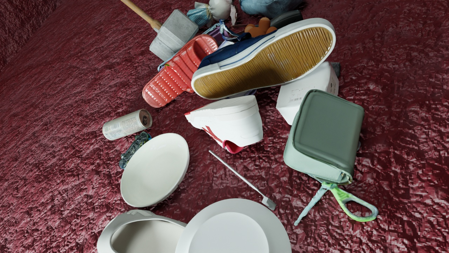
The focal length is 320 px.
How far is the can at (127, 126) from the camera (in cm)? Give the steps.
Opposite edges: (103, 134), (151, 116)
Actual span across the view ~ 13.9 cm
Span in pixels = sqrt((151 - 103)**2 + (134 - 116)**2) = 51 px
Depth = focal length * actual span / span in pixels = 320 * 13.9 / 51 = 87.2 cm
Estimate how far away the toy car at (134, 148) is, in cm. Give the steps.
Opposite edges: (147, 133), (118, 165)
Actual span across the view ~ 10.7 cm
Span in pixels = sqrt((147 - 118)**2 + (165 - 133)**2) = 43 px
Depth = focal length * actual span / span in pixels = 320 * 10.7 / 43 = 79.6 cm
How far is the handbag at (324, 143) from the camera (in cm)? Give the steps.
Opposite edges: (339, 97), (315, 178)
Actual span across the view ~ 13.1 cm
Span in pixels = sqrt((339 - 315)**2 + (178 - 97)**2) = 84 px
Depth = focal length * actual span / span in pixels = 320 * 13.1 / 84 = 49.9 cm
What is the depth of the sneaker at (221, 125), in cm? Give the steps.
Opposite edges: (188, 121), (256, 98)
Actual span across the view ~ 14.5 cm
Span in pixels = sqrt((256 - 188)**2 + (121 - 98)**2) = 72 px
Depth = focal length * actual span / span in pixels = 320 * 14.5 / 72 = 64.4 cm
